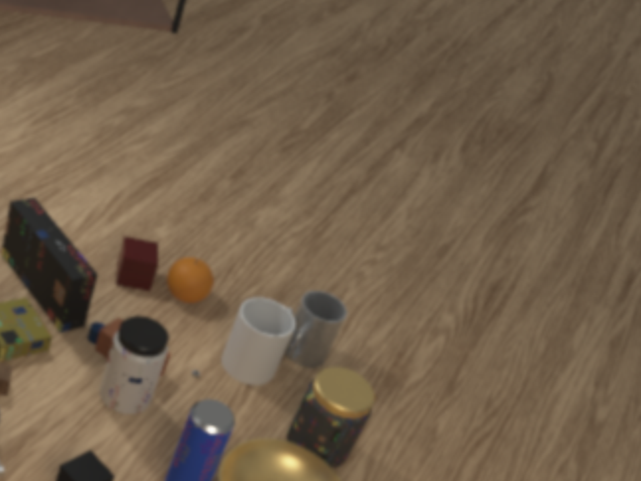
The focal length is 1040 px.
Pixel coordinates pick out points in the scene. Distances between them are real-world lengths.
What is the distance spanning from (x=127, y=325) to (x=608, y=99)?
69.78 inches

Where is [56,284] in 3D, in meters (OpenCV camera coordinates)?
(-0.352, 0.057, 1.366)

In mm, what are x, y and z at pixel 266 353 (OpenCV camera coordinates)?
(-74, 152, 1400)

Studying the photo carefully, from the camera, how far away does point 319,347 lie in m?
1.481

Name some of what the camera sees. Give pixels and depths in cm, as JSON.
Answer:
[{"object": "box", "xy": [48, 264], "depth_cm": 137.2}]

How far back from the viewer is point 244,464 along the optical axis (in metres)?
1.284

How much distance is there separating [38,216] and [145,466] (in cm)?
39.1

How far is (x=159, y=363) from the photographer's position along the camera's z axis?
49.87 inches

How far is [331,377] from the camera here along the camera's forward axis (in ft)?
4.346

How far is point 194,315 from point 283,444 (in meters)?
0.284

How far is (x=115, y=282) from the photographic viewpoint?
1.508 m

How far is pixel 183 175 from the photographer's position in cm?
179.9

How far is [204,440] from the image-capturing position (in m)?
1.157

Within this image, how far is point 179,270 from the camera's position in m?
1.494
